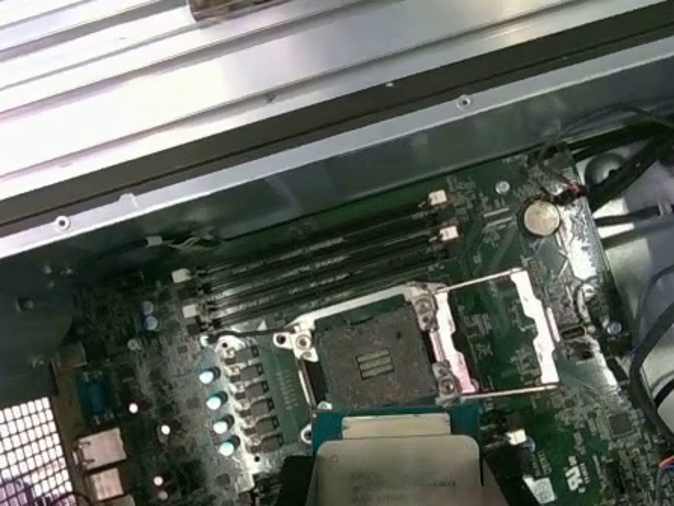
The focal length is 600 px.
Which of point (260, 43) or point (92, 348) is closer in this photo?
point (92, 348)

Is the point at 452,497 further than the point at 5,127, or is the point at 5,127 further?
the point at 5,127

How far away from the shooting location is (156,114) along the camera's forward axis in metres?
0.380

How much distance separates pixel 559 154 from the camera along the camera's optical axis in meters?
0.339

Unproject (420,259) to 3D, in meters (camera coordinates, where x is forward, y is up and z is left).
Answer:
(0.338, -0.003, -0.048)

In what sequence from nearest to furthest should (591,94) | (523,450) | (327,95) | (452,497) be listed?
(452,497)
(591,94)
(523,450)
(327,95)

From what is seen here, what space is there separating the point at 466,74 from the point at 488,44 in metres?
0.190

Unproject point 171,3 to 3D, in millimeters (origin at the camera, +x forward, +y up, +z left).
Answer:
(386, 160, 106)

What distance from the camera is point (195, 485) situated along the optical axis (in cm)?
33.7

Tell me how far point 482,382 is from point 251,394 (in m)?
0.129

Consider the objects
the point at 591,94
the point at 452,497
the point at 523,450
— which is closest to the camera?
the point at 452,497

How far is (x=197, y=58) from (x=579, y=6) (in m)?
0.241

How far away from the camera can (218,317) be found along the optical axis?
1.121 ft

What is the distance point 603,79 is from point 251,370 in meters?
0.230

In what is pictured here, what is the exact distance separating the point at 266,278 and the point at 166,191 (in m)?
0.148

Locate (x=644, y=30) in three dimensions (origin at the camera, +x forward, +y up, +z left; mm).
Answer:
(192, 73, -102)

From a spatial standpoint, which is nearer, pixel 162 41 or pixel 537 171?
pixel 537 171

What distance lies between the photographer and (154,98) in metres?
0.382

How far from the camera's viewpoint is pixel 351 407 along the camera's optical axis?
0.333 metres

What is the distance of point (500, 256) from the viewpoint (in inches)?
13.26

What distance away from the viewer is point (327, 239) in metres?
0.342

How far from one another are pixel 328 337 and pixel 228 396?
0.215 feet

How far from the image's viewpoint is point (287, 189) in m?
0.276
